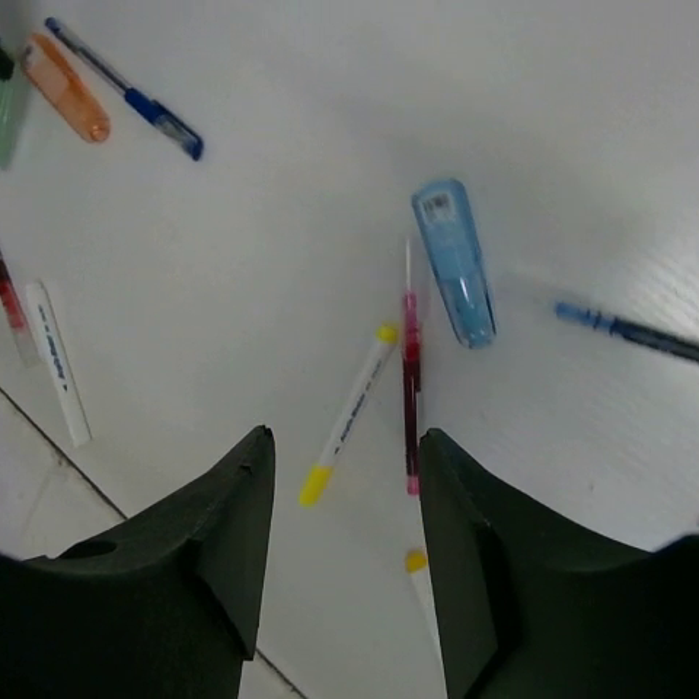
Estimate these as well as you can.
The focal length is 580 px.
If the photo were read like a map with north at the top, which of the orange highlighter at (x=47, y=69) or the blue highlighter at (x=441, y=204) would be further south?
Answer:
The blue highlighter.
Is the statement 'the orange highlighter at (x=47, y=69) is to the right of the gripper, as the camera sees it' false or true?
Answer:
False.
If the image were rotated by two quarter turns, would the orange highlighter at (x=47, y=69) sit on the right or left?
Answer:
Right.
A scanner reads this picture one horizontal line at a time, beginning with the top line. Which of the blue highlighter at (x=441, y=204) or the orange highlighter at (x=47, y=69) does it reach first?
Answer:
The orange highlighter.
